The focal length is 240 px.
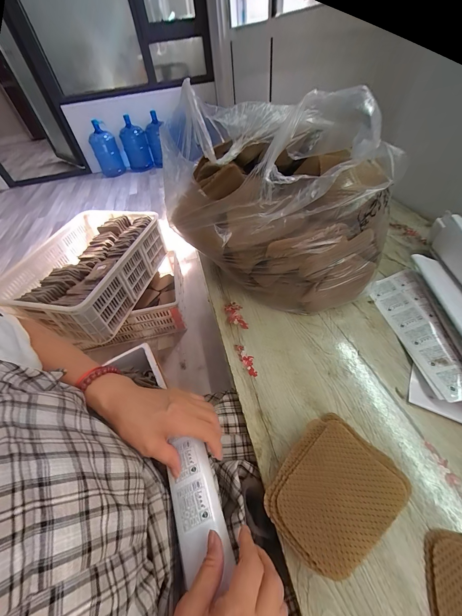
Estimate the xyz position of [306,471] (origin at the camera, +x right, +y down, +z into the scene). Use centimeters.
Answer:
(8.6, 18.6, 27.4)

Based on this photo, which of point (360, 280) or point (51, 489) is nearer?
point (51, 489)

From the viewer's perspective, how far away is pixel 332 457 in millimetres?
281

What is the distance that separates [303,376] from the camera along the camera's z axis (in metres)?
0.384

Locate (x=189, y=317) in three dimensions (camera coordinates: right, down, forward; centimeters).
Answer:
(-22.0, 4.8, 126.5)

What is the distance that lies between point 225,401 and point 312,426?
133 mm

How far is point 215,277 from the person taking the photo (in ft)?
1.836

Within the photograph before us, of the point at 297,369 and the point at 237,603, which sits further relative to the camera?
the point at 297,369

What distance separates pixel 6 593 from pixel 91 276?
930 millimetres

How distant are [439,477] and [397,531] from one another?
0.278 feet

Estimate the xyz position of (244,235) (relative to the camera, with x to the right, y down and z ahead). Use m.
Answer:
(0.021, -0.112, 0.372)

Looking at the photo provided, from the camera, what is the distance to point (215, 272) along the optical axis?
1.885ft

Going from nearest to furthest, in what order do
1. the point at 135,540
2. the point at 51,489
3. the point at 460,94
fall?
the point at 51,489
the point at 135,540
the point at 460,94

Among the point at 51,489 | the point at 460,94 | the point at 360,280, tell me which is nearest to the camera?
the point at 51,489

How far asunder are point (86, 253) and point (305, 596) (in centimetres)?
121.3

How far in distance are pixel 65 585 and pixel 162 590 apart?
0.437 ft

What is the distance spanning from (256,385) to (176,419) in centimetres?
15.1

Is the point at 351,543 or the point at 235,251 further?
the point at 235,251

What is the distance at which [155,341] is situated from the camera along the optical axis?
1.138m

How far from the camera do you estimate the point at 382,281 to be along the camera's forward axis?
0.493 meters

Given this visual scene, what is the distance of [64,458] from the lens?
170 millimetres

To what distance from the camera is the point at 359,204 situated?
0.338 m

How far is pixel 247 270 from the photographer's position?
42.5cm
